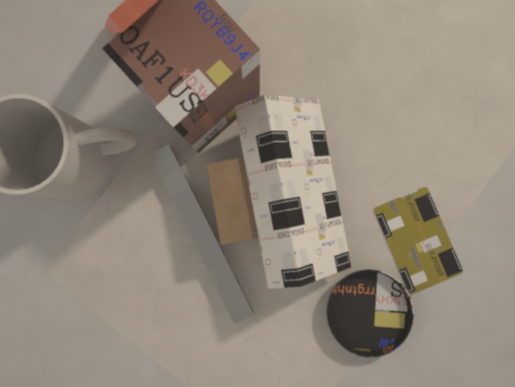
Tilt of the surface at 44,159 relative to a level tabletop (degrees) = 0
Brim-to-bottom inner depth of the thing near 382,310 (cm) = 1.1
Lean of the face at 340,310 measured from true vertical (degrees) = 90
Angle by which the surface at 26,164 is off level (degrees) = 90
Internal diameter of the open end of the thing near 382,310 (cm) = 7.5
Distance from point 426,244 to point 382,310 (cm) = 7.2
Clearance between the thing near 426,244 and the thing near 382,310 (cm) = 0.5
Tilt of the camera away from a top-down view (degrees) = 3
